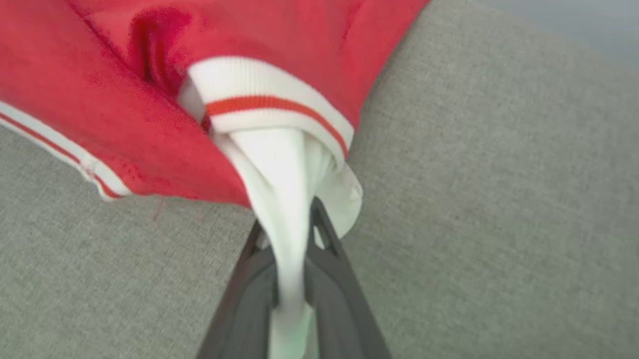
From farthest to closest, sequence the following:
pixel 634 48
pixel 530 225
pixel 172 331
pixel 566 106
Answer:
pixel 634 48 → pixel 566 106 → pixel 530 225 → pixel 172 331

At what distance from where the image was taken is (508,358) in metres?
0.139

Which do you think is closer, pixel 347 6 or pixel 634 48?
pixel 347 6

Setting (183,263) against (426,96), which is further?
(426,96)

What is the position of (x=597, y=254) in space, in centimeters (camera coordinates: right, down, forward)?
(12.0, 3.3, 15.4)

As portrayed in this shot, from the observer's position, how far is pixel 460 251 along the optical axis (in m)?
0.150

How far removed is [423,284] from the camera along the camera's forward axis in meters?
0.145

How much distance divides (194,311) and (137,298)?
0.025 m

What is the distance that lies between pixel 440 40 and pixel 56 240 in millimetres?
213

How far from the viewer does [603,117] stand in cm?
17.8

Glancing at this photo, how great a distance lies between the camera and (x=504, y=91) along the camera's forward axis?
0.178 m

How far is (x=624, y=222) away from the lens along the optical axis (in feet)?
0.525

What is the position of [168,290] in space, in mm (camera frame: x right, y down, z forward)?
(-63, 47, 137)

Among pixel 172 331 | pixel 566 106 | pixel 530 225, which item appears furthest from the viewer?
pixel 566 106

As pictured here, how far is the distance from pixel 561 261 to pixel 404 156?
0.260 ft

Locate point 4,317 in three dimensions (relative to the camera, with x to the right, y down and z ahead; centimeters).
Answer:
(-13.6, 6.0, 12.9)

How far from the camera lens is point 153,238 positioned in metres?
0.142

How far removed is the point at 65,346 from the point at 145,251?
5.0 centimetres

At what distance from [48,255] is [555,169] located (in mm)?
234

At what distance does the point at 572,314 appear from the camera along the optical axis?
14.5cm

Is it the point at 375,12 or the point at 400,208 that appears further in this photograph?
the point at 375,12

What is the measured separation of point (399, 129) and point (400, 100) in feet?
0.053

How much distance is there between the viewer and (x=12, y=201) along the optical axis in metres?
0.143
